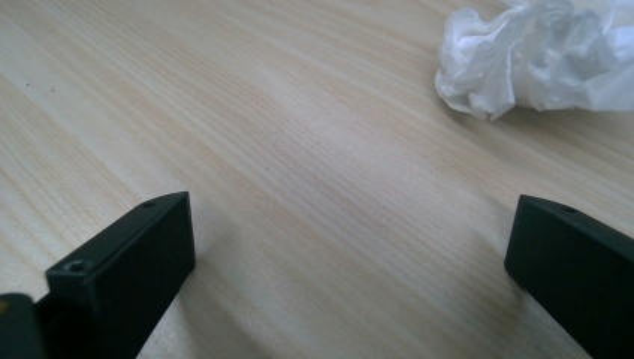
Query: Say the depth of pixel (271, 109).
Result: The depth is 0.123 meters.
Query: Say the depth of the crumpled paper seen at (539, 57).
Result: The depth is 0.089 meters.
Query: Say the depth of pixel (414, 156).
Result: The depth is 0.115 meters.
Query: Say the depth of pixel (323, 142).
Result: The depth is 0.117 meters.
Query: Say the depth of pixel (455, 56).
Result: The depth is 0.110 meters.
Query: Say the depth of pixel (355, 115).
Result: The depth is 0.122 meters.
